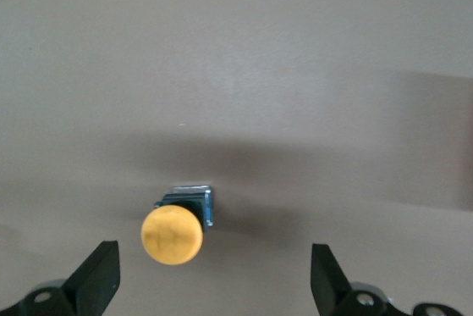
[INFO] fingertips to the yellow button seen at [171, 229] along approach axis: 4.3cm.
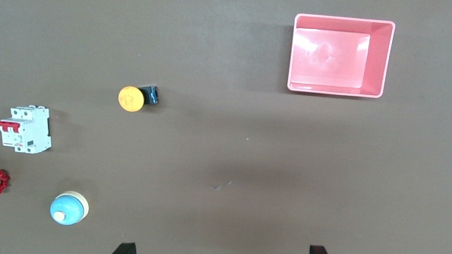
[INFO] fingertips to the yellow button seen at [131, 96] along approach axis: 29.9cm.
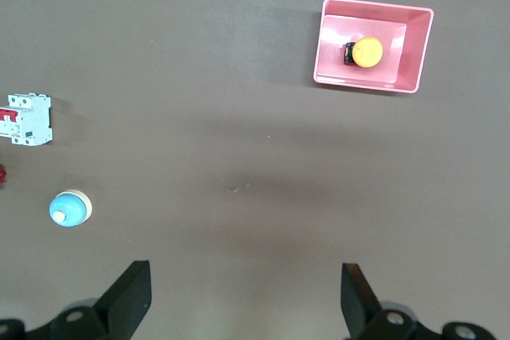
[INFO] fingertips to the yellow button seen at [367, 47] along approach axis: 27.3cm.
